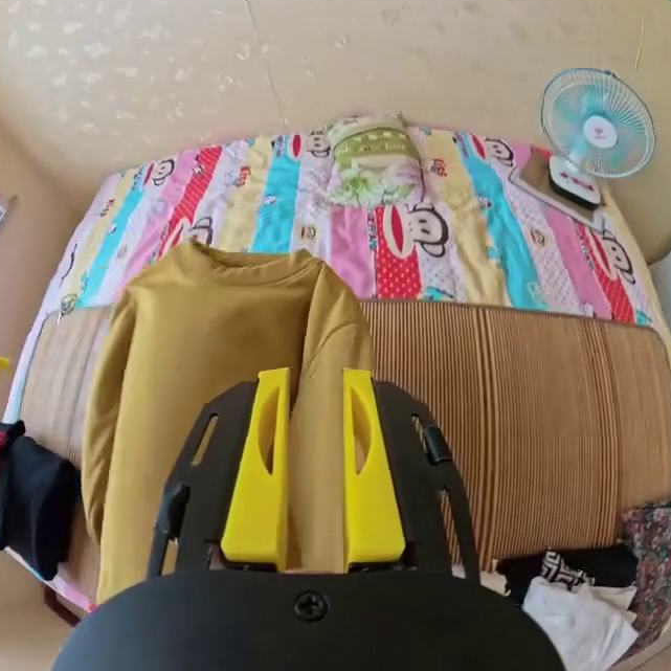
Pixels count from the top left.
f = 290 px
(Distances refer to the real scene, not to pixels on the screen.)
So how far is the point at 454,351 from the point at 561,354? A straight line from the point at 454,351 to the point at 561,354 would be 0.266 meters long.
So how far is the point at 308,219 from the point at 359,132? A straight line from the point at 308,219 to the point at 359,132 would be 0.411 meters long.
So how far is the point at 374,237 from the point at 255,176? A straight line from the point at 374,237 to the point at 255,176 would be 0.505 meters long.
